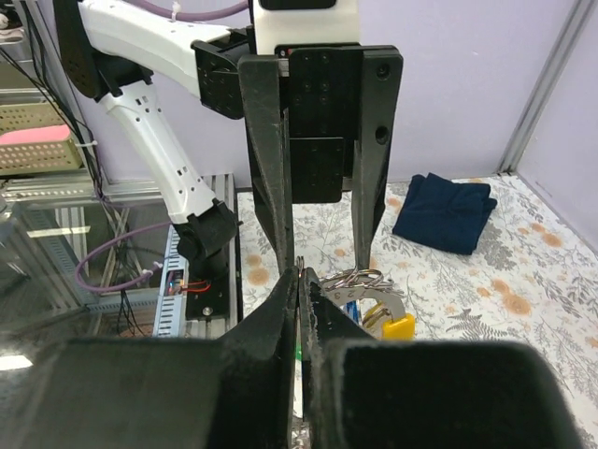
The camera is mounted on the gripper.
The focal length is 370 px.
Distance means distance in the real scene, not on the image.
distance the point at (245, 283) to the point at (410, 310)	0.286m
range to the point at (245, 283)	0.643m
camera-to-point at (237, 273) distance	0.661m
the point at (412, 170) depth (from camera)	0.955m
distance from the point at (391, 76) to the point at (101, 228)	0.730m
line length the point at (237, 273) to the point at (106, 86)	0.356m
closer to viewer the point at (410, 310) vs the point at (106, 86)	the point at (106, 86)
